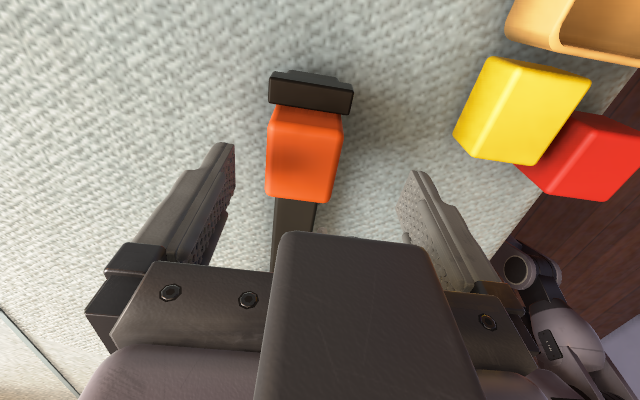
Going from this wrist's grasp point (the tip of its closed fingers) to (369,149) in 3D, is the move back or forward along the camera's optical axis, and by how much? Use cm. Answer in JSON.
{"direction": "forward", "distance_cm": 7.7}

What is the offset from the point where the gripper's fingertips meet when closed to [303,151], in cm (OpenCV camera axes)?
(-1.0, -1.6, 0.3)

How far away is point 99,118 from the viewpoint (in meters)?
0.22

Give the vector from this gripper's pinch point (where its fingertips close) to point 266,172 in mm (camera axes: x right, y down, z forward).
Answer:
(-34, -5, 14)

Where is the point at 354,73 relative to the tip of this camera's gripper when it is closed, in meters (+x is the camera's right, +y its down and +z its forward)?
(0.024, -0.078, 0.041)

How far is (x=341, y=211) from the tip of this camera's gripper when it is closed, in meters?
0.12

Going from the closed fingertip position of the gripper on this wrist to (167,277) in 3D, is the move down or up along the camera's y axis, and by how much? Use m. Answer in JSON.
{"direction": "down", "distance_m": 0.031}

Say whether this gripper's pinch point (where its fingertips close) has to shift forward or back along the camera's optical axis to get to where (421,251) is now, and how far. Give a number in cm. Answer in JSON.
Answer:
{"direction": "back", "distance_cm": 10.0}

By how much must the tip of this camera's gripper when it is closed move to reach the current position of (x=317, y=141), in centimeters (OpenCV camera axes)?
(-0.2, -2.1, -0.1)

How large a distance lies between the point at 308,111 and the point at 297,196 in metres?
0.05

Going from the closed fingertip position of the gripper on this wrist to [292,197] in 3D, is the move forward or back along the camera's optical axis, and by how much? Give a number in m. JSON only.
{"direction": "forward", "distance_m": 0.023}

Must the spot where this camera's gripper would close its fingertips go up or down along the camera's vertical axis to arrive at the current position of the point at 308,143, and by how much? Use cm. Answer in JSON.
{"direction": "up", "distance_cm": 2.0}

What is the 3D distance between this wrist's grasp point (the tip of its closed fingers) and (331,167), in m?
0.01

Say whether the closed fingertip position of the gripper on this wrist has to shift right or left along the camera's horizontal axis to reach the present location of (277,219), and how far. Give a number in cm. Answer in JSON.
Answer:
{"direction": "left", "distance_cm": 3.9}

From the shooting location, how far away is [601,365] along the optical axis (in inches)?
25.22

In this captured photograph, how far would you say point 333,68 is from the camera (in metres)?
0.20

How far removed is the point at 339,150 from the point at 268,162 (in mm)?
43

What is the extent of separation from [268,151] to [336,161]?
0.132 feet

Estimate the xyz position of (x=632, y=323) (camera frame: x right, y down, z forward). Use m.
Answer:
(1.990, 0.786, 1.779)

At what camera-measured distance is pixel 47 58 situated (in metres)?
0.20
